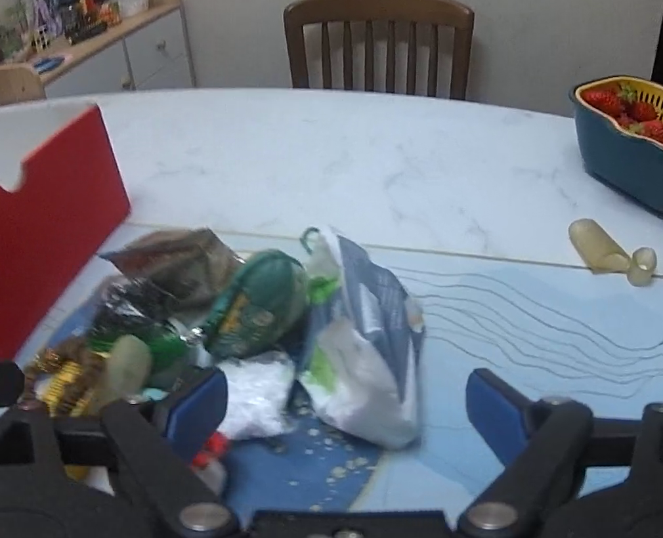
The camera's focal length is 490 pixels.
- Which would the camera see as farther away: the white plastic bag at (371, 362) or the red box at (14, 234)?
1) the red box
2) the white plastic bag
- 1)
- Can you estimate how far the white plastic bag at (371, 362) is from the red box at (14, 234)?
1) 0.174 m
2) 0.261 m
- 2)
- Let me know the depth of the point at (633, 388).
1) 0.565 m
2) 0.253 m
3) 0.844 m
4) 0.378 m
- 2)
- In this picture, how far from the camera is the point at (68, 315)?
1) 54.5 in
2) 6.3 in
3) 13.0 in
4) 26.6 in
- 3)
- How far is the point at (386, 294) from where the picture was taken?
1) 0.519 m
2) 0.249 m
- 2)
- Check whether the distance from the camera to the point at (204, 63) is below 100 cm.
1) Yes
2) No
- 2)
